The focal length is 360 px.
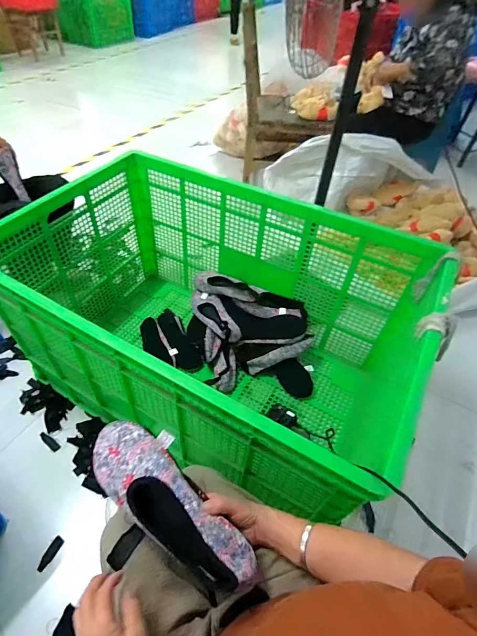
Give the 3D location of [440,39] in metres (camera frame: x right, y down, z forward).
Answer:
(0.913, -1.268, 1.731)

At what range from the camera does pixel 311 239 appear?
1.089 metres

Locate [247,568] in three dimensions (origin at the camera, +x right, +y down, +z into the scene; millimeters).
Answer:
(10, 310, 437)

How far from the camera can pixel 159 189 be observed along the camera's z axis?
1262 mm

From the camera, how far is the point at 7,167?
1013 mm

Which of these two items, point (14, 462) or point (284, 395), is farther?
point (284, 395)

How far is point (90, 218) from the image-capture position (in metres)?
1.153

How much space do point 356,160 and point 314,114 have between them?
1.039 ft

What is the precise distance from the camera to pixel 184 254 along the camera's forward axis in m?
1.384

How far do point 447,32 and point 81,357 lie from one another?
2.091 metres

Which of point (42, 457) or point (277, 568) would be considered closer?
point (277, 568)

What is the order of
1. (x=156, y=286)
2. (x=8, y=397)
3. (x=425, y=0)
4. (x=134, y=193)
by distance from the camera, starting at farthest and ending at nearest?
(x=425, y=0)
(x=156, y=286)
(x=134, y=193)
(x=8, y=397)

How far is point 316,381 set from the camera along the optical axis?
125.0 centimetres

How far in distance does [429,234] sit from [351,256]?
0.774 metres

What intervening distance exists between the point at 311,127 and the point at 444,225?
77.2cm

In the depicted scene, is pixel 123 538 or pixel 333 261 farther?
pixel 333 261

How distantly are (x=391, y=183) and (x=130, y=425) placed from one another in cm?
216.1

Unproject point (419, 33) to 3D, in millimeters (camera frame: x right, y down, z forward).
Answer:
(858, -1357, 1810)

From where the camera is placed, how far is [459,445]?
113.5 cm

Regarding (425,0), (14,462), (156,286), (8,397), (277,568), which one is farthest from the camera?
(425,0)

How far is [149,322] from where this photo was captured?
4.387 feet

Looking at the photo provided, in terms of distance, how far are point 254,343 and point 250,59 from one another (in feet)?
4.360

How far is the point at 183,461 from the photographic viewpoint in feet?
2.884
